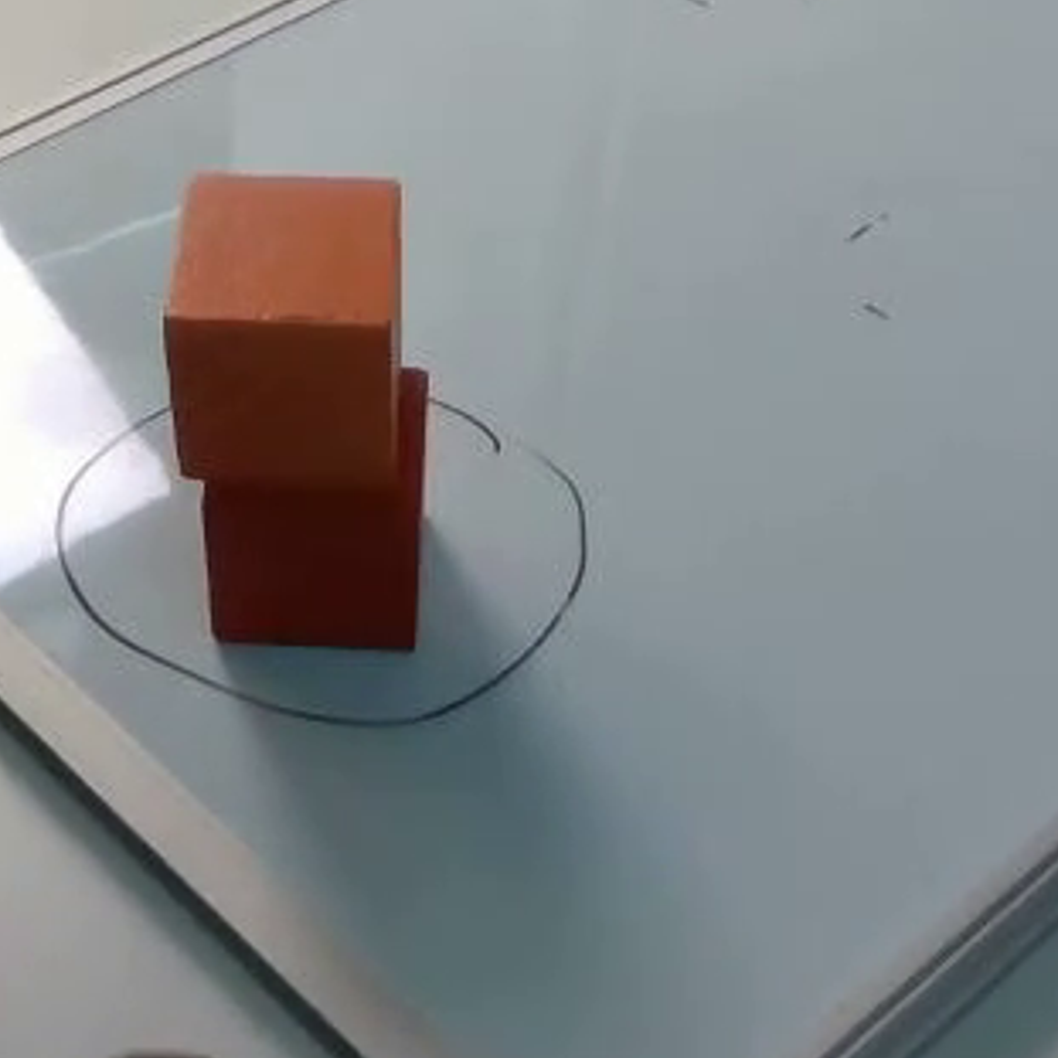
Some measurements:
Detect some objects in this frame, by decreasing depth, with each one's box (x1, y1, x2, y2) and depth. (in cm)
1. orange cube: [204, 367, 429, 650], 48.2 cm
2. orange cube: [163, 173, 401, 486], 43.4 cm

